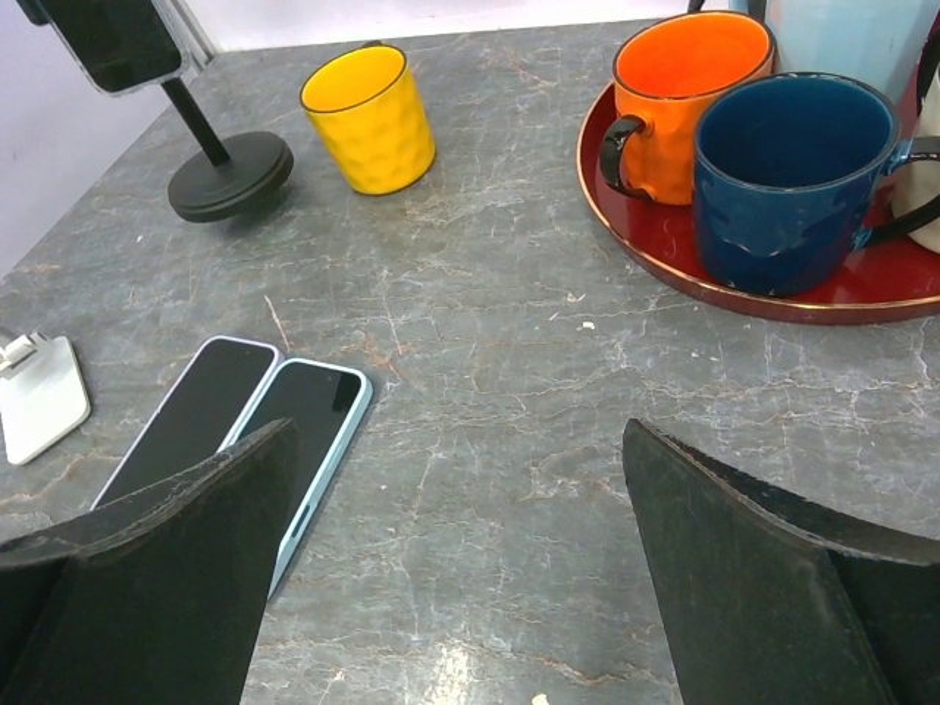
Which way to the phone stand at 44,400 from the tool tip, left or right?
left
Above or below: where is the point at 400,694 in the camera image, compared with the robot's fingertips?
below
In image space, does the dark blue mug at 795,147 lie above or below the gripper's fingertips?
above
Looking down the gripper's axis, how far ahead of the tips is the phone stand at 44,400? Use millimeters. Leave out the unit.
182
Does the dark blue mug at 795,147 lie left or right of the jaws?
right
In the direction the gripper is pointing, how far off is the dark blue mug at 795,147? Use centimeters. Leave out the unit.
21.1
